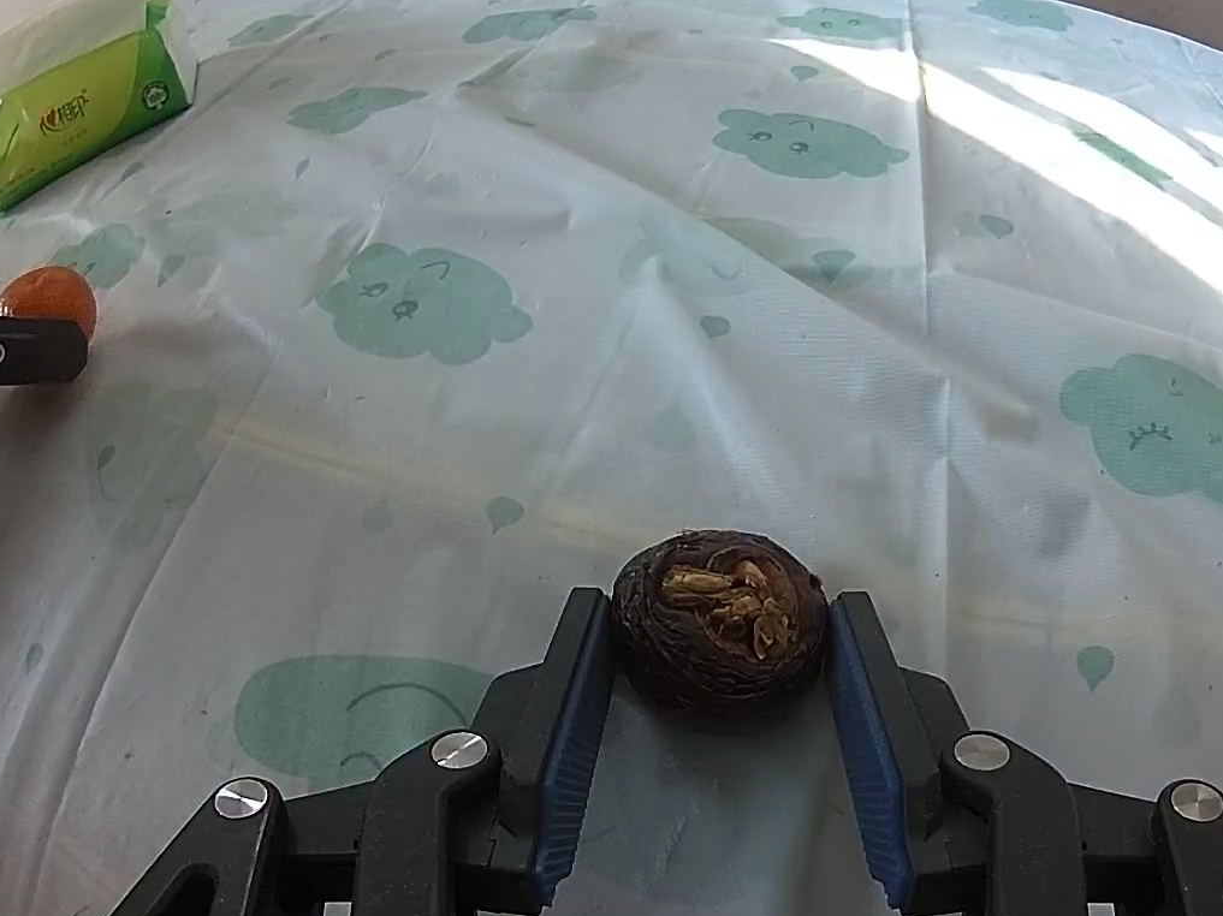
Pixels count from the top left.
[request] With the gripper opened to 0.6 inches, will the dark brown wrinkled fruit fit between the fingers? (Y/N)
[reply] N
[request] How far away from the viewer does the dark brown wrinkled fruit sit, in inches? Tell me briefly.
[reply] The dark brown wrinkled fruit sits about 4.3 inches away.
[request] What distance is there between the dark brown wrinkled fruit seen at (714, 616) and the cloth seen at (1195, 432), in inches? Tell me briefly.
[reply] Roughly 5.1 inches in a straight line.
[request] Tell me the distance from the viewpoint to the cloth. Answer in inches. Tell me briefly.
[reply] Its depth is about 6.1 inches.
